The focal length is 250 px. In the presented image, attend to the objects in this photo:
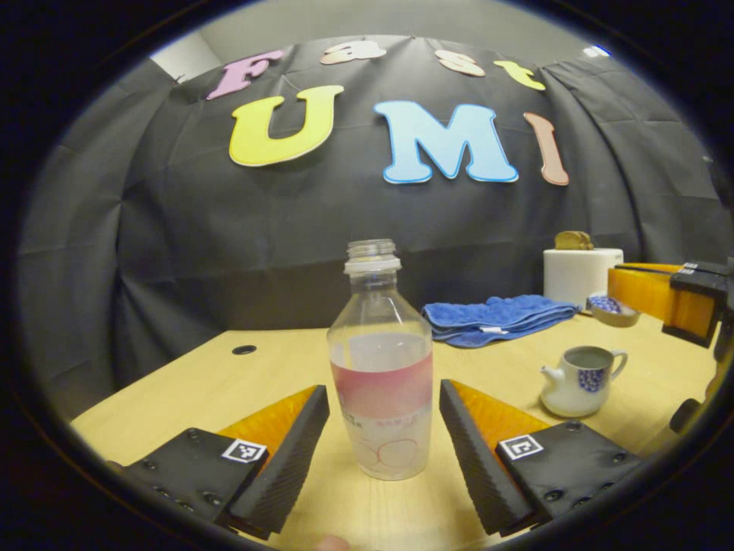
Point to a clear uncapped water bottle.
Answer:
(383, 366)

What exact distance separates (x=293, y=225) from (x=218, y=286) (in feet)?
0.940

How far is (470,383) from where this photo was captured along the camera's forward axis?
291 mm

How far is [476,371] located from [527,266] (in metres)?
0.418

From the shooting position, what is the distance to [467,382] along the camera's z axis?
29.4 centimetres

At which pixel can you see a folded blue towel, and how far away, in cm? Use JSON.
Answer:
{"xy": [495, 317], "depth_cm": 47.7}

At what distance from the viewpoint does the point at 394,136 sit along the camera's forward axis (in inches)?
20.86

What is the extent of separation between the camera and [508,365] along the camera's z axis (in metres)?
0.313

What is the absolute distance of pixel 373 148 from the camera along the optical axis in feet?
1.761

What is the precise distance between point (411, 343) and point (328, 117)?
0.678m

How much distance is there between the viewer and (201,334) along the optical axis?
59.2 cm

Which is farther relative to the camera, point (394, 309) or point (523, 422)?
point (394, 309)

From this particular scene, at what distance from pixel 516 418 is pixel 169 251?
0.856m

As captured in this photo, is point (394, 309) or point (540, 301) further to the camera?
point (540, 301)

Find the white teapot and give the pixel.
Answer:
[580,379]

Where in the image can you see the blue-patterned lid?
(610, 306)

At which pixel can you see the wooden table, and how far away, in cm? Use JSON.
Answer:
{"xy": [253, 383], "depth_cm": 34.0}

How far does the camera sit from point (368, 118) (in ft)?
1.742

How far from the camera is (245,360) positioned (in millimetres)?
439

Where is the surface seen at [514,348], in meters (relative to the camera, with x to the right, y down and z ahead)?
(0.265, 0.149, 0.365)

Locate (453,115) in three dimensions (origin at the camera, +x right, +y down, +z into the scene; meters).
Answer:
(0.238, -0.514, 0.520)

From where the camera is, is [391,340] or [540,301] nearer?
[391,340]
